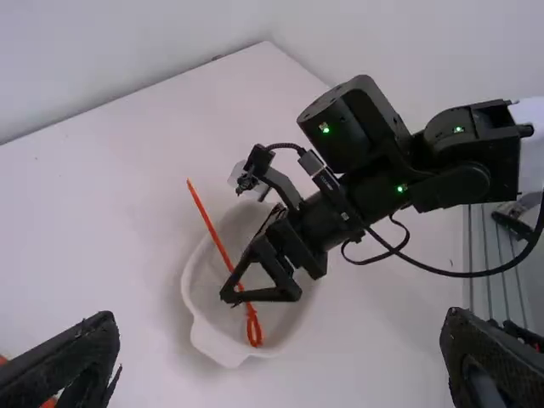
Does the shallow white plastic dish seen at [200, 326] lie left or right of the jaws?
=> Left, I think.
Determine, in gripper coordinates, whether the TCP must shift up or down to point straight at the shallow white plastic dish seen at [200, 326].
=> It's down in the gripper's frame.
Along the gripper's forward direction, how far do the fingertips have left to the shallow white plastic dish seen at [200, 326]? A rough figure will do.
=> Around 16cm forward.
